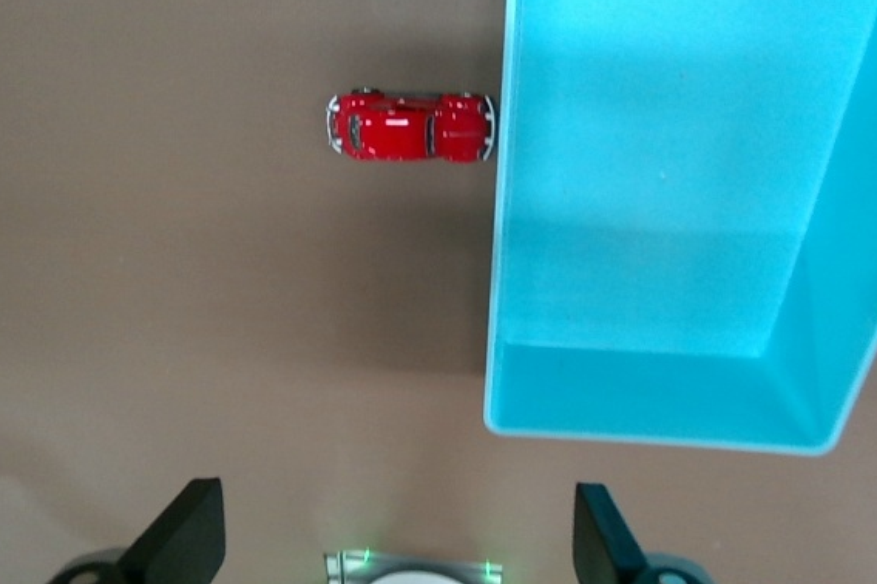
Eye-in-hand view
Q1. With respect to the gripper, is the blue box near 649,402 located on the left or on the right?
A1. right

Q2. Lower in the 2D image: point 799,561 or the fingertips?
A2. point 799,561

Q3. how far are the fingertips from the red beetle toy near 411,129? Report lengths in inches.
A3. ~11.0 in

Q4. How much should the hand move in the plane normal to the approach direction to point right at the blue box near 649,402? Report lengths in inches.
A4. 6.6 in right / 2.5 in down

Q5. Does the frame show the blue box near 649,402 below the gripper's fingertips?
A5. no

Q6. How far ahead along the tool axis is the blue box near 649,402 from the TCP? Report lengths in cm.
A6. ~27.4 cm

